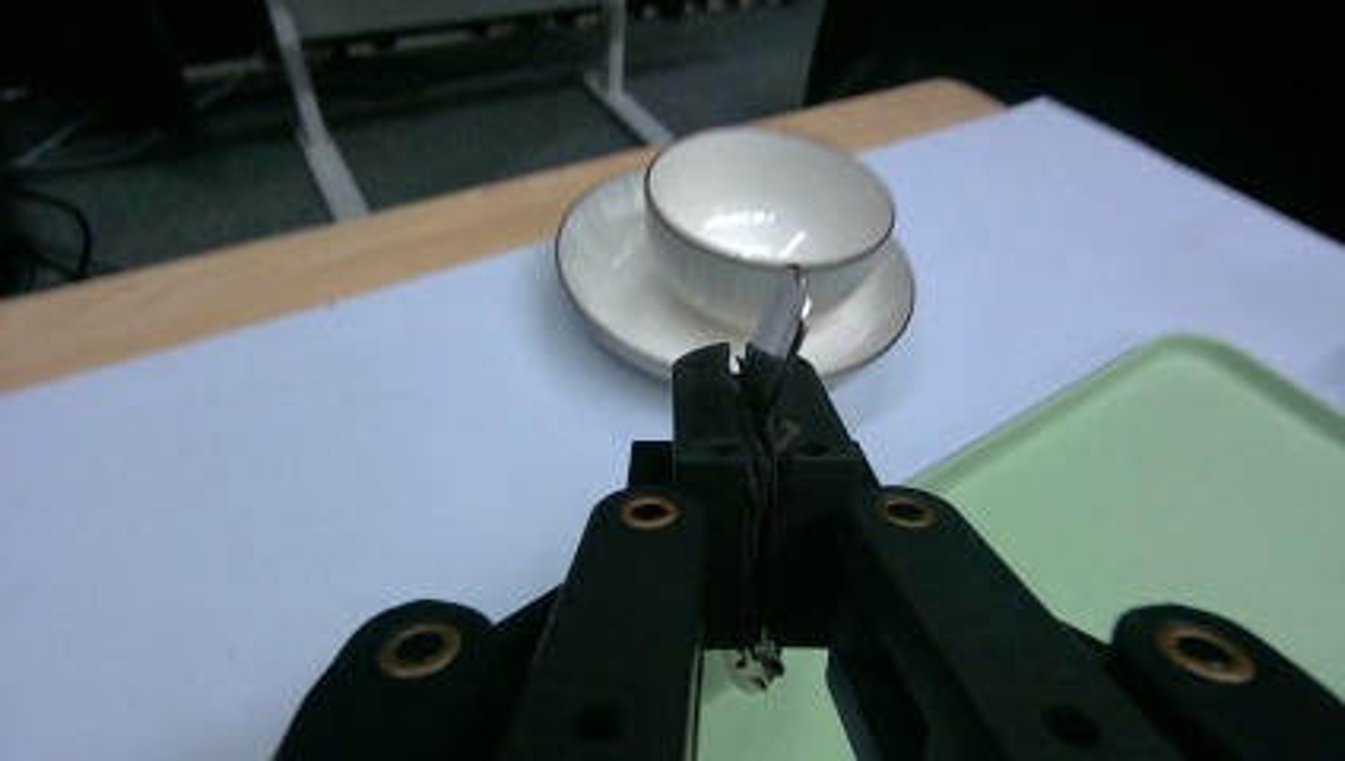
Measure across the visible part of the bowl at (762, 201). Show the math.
Physical size ≈ 11.0 cm
Edges: (648, 228), (889, 228)
Apparent size = 889 - 648 = 241 px
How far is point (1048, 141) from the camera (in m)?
0.547
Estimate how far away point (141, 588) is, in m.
0.238
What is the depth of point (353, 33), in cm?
149.2
